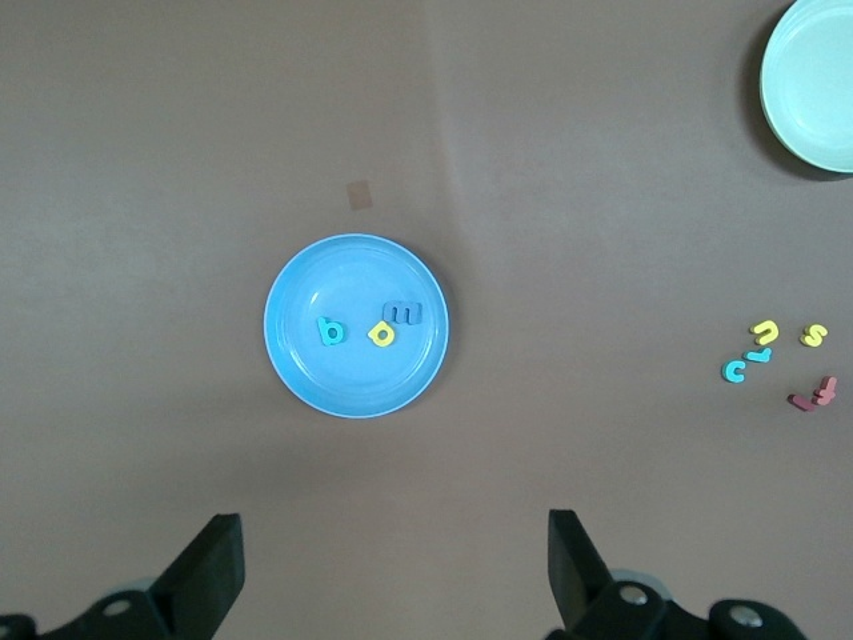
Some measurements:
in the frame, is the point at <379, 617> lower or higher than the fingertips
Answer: The point at <379, 617> is lower in the frame.
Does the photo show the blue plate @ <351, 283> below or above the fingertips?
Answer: In the photo, the blue plate @ <351, 283> is above the fingertips.
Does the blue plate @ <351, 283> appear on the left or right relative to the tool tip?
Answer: left
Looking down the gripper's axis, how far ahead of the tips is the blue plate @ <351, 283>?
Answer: The blue plate @ <351, 283> is 0.411 m ahead.
